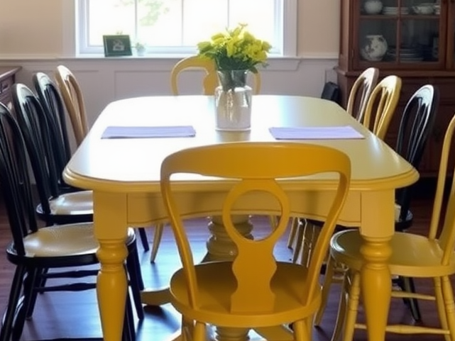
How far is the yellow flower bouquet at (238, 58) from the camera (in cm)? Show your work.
Opposite edges: (220, 82), (270, 44)
True size: about 21.8 cm
Size in pixels = sqrt((270 - 220)^2 + (82 - 44)^2) = 63 px
Focal length: about 820 px
Depth = focal length * true size / size in pixels = 820 * 21.8 / 63 = 283.7 cm
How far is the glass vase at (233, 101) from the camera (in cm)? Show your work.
Opposite edges: (233, 70), (233, 132)
True size: about 22.7 cm
Size in pixels = 132 - 70 = 62 px
Depth = focal length * true size / size in pixels = 820 * 22.7 / 62 = 300.2 cm
